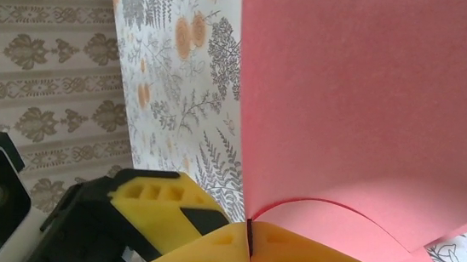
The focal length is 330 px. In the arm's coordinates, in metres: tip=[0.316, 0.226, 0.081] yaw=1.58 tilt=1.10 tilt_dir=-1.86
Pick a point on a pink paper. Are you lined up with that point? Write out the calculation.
Pink paper: at (377, 72)
Going straight down, the gripper lands at: (401, 191)
Error right in the image: about -0.011 m
Error up in the image: about 0.044 m
Image right, in the arm's axes = (cos(yaw), sin(yaw)) = (cos(1.58), sin(1.58)) = (-0.009, 1.000)
Image up, in the arm's axes = (-sin(yaw), cos(yaw)) = (-1.000, -0.009)
Move = error right * image right + error up * image up = -0.011 * (-0.009, 1.000) + 0.044 * (-1.000, -0.009) = (-0.044, -0.011) m
Goal = tip + move = (0.316, 0.226) + (-0.044, -0.011) = (0.272, 0.215) m
Length of the move = sqrt((-0.044)^2 + (-0.011)^2) = 0.045 m
Lined up (within 0.02 m)? 0.045 >= 0.02, so no
